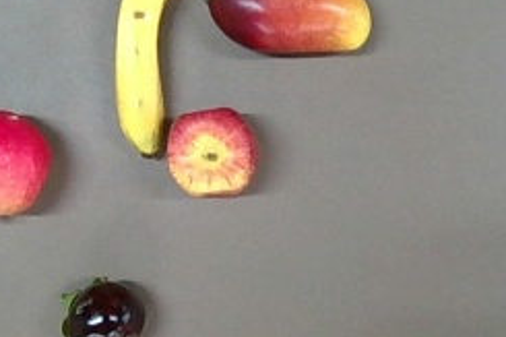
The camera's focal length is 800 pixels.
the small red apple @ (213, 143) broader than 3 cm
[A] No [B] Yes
B
